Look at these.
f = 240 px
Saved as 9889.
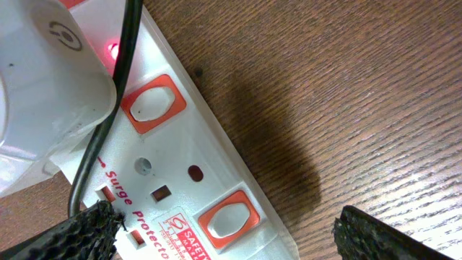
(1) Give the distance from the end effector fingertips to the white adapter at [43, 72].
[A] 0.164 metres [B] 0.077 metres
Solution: B
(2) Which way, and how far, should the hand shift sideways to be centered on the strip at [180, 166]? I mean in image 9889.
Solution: Left: 0.018 metres
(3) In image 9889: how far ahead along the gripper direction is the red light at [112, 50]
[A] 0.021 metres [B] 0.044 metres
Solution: A
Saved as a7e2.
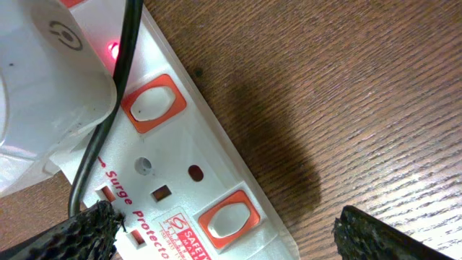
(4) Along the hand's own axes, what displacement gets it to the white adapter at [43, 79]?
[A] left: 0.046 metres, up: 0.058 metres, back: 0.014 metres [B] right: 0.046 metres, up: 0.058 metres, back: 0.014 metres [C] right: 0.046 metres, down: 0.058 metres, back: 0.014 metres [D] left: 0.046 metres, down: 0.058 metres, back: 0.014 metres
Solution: A
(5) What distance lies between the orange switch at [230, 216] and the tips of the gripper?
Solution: 0.003 metres
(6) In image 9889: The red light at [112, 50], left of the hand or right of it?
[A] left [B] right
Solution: A
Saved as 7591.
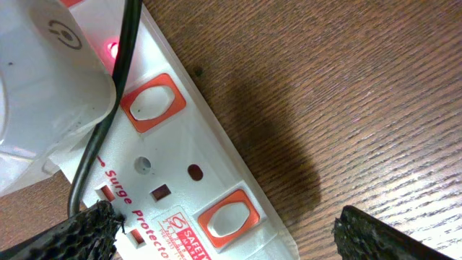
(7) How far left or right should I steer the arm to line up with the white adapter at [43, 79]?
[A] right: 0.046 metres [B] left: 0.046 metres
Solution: B
